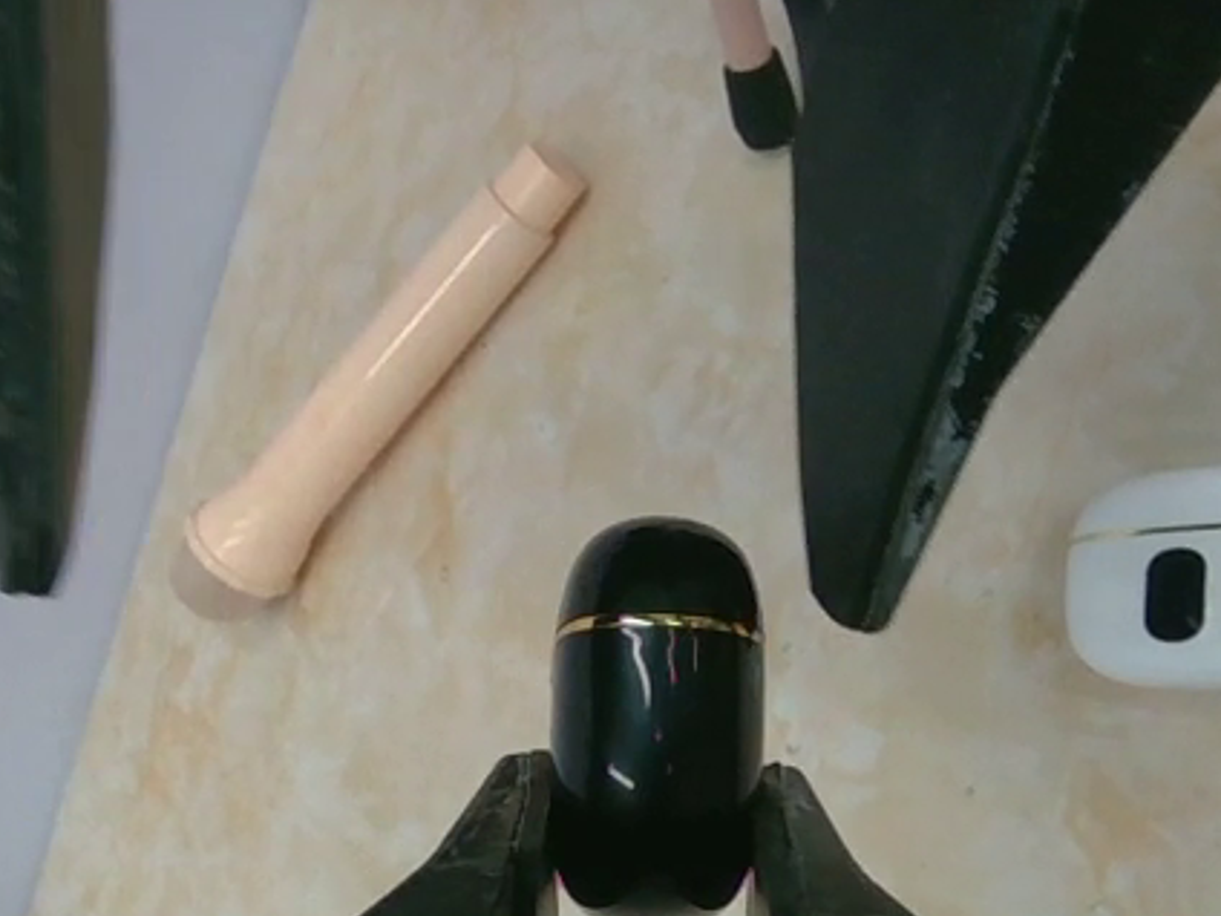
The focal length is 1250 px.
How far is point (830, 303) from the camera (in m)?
0.14
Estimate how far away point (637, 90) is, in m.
0.43
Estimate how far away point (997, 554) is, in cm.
30.2
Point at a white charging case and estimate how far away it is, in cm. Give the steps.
Pixel: (1205, 557)
Edge pixels: (1205, 470), (1205, 687)
Size in pixels = 687 - 470 = 217 px
Real size ≈ 4.3 cm
Distance = focal length × real size / size in pixels = 1250 × 4.3 / 217 = 24.8 cm
